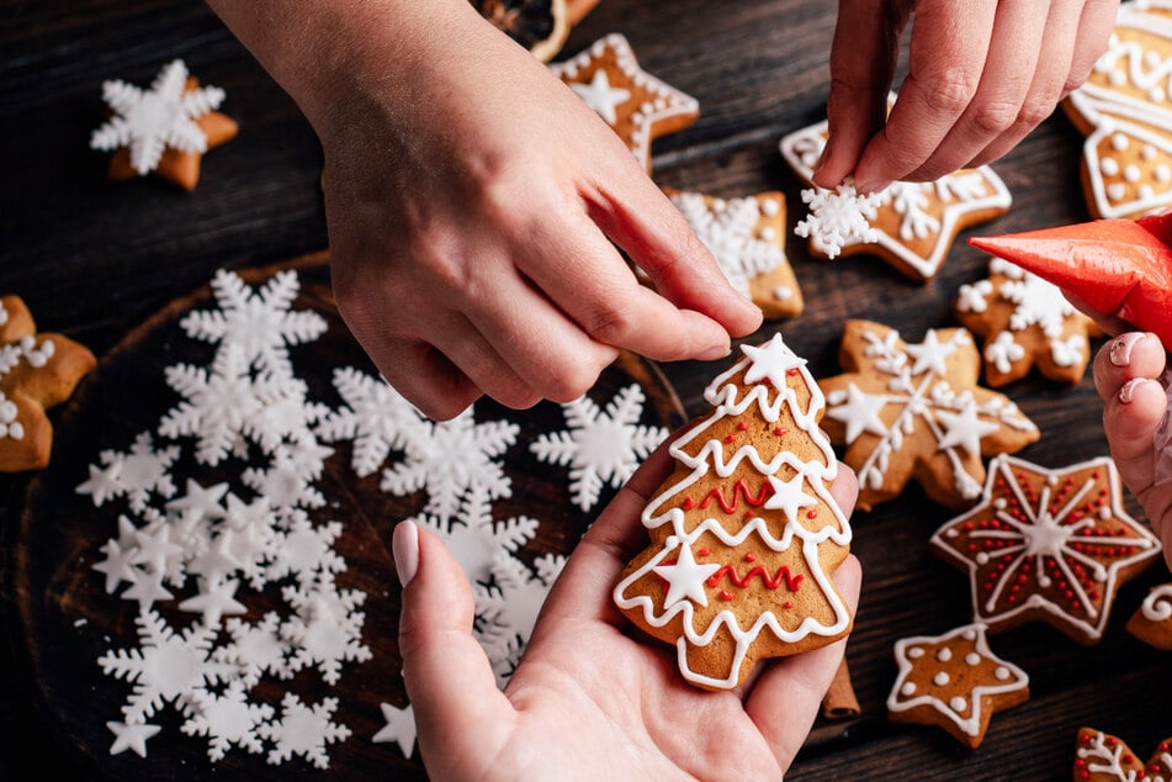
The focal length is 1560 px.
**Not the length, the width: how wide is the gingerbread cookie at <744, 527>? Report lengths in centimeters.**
5.8 centimeters

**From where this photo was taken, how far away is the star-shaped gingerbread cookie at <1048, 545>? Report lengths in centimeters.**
48.9 centimeters

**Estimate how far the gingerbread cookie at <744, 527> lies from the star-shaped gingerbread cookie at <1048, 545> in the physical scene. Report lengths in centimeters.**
11.6 centimeters

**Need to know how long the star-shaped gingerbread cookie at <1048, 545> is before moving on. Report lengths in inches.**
2.8 inches

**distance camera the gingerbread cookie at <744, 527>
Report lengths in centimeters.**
43.4 centimeters

